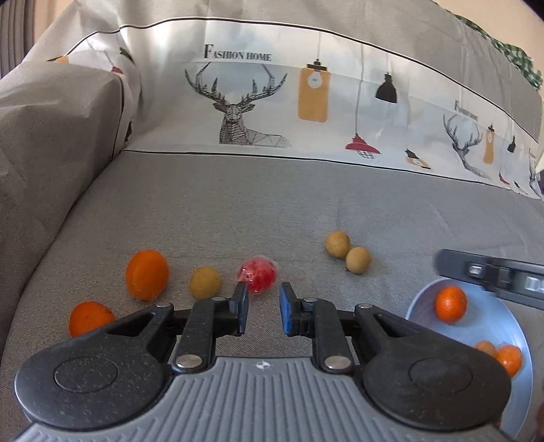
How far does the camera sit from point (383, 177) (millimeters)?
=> 399 millimeters
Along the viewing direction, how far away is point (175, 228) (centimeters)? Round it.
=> 25 centimeters
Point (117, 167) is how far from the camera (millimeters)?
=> 314 millimeters
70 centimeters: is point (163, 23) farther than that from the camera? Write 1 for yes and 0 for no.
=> 0
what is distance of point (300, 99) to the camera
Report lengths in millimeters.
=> 451 millimeters
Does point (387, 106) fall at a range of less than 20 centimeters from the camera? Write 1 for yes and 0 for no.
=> 0
